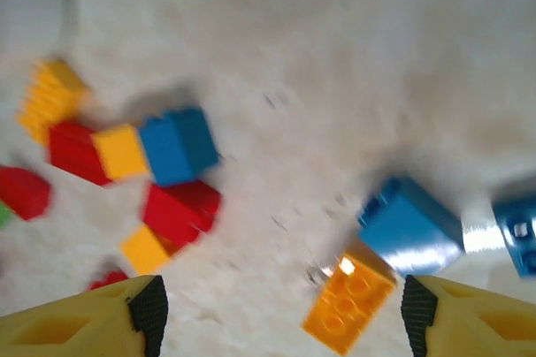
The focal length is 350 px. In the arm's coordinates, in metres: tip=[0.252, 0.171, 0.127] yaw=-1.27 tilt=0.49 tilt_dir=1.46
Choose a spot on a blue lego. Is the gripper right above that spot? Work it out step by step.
Blue lego: at (408, 228)
Spot straight below the gripper: (374, 175)
Error right in the image ≈ 0.023 m
Error up in the image ≈ -0.014 m
Image right, in the arm's axes = (cos(yaw), sin(yaw)) = (cos(-1.27), sin(-1.27)) = (0.296, -0.955)
Image up, in the arm's axes = (-sin(yaw), cos(yaw)) = (0.955, 0.296)
Move = error right × image right + error up × image up = 0.023 × (0.296, -0.955) + (-0.014) × (0.955, 0.296) = (-0.007, -0.026) m
Target = tip + move = (0.252, 0.171) + (-0.007, -0.026) = (0.245, 0.145) m
Distance to move = √((-0.007)² + (-0.026)²) = 0.027 m
Lined up (within 0.02 m)? 0.027 ≥ 0.02, so no
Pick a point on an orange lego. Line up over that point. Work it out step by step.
Orange lego: at (355, 293)
Spot straight below the gripper: (374, 175)
Error right in the image ≈ -0.002 m
Error up in the image ≈ -0.063 m
Image right, in the arm's axes = (cos(yaw), sin(yaw)) = (cos(-1.27), sin(-1.27)) = (0.296, -0.955)
Image up, in the arm's axes = (-sin(yaw), cos(yaw)) = (0.955, 0.296)
Move = error right × image right + error up × image up = -0.002 × (0.296, -0.955) + (-0.063) × (0.955, 0.296) = (-0.061, -0.017) m
Target = tip + move = (0.252, 0.171) + (-0.061, -0.017) = (0.191, 0.154) m
Distance to move = √((-0.061)² + (-0.017)²) = 0.063 m
Already lined up (within 0.02 m)? 0.063 ≥ 0.02, so no
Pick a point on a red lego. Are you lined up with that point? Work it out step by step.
Red lego: at (24, 192)
Spot straight below the gripper: (374, 175)
Error right in the image ≈ -0.293 m
Error up in the image ≈ -0.045 m
Image right, in the arm's axes = (cos(yaw), sin(yaw)) = (cos(-1.27), sin(-1.27)) = (0.296, -0.955)
Image up, in the arm's axes = (-sin(yaw), cos(yaw)) = (0.955, 0.296)
Move = error right × image right + error up × image up = -0.293 × (0.296, -0.955) + (-0.045) × (0.955, 0.296) = (-0.130, 0.266) m
Target = tip + move = (0.252, 0.171) + (-0.130, 0.266) = (0.122, 0.437) m
Distance to move = √((-0.130)² + 0.266²) = 0.296 m
Lined up (within 0.02 m)? 0.296 ≥ 0.02, so no
